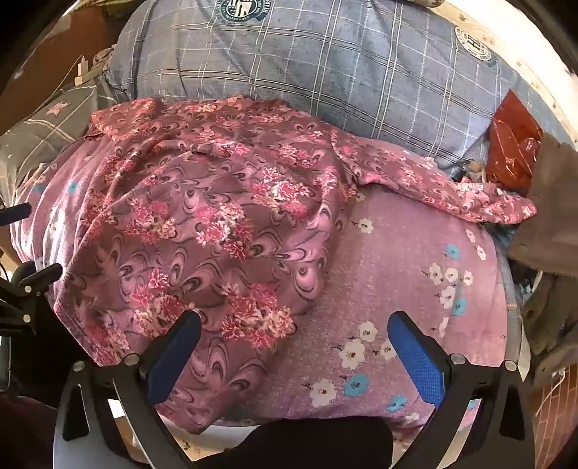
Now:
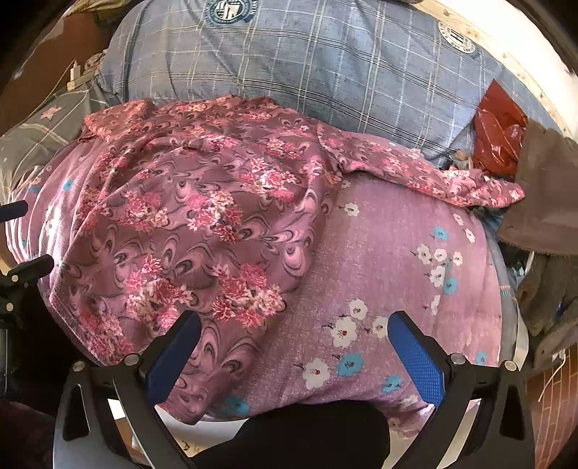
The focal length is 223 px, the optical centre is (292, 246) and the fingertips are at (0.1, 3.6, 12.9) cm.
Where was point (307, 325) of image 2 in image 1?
[316, 347]
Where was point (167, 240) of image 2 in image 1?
[175, 254]
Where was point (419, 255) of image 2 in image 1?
[431, 275]
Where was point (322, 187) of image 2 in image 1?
[336, 202]
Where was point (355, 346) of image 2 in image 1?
[362, 367]
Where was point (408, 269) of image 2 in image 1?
[419, 290]
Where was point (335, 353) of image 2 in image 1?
[343, 374]
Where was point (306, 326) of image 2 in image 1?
[315, 347]
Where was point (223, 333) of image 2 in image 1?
[232, 353]
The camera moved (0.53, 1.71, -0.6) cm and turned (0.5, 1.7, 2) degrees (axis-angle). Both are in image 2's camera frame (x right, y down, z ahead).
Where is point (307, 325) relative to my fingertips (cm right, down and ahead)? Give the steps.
Same point in image 1: (316, 347)
Lens distortion: too large to triangulate
Depth ~ 16.6 cm
Right of the camera ~ 1.2 cm
Down from the camera ~ 6.2 cm
Offset = (right, down, depth) - fingertips = (1.2, 6.2, 16.6) - (0.1, 3.6, 12.9) = (1.1, 2.6, 3.7) cm
Would the fingertips close on that exact spot? no
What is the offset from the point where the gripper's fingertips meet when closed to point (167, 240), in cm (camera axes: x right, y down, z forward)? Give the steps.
Same point in image 1: (175, 254)
Lens distortion: too large to triangulate
Depth ~ 17.1 cm
Right of the camera ~ -10.8 cm
Down from the camera ~ -0.6 cm
Offset = (right, down, depth) - fingertips = (-10.8, -0.6, 17.1) - (0.1, 3.6, 12.9) = (-10.9, -4.2, 4.2) cm
Would the fingertips close on that exact spot? no
